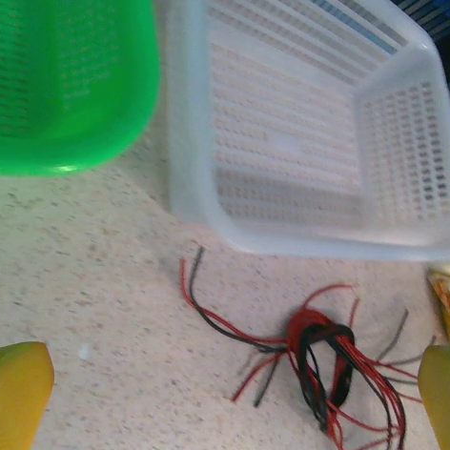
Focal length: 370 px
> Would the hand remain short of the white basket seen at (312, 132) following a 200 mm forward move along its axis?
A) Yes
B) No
A)
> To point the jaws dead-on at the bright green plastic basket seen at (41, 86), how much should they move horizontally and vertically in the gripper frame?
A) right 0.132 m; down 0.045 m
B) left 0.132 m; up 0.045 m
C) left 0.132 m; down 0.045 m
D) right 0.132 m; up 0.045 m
B)
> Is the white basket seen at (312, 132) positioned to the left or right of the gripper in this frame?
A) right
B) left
A)
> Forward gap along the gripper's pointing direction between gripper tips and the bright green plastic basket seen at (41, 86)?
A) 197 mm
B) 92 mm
A)
